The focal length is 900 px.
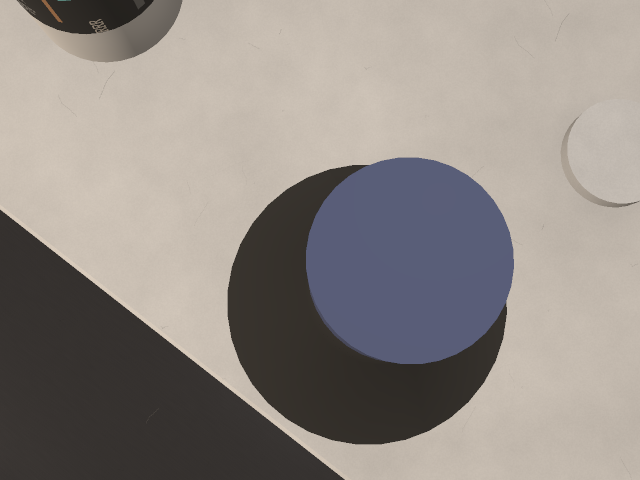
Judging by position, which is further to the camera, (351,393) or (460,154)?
(460,154)

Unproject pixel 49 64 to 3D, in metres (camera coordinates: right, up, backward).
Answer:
(-0.134, 0.087, -0.443)

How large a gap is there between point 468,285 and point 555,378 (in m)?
0.315

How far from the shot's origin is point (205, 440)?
108.4cm

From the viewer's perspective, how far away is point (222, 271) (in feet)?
1.413

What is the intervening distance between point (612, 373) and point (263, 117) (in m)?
0.208

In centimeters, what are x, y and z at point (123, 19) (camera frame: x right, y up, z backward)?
(-8.7, 9.8, -39.9)

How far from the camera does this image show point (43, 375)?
1093 millimetres

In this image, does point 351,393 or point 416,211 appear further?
point 351,393

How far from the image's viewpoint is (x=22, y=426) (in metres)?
1.085

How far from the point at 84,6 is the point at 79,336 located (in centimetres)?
78.2

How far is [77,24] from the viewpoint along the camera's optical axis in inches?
15.42

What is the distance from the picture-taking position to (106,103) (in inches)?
17.35

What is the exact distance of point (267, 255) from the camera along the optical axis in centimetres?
22.1

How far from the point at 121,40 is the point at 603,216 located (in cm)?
24.5

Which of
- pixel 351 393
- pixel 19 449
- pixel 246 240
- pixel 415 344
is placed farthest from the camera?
pixel 19 449

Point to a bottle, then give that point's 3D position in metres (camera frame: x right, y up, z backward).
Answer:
(380, 290), at (0.009, -0.007, -0.128)

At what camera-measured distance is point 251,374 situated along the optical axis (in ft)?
0.779
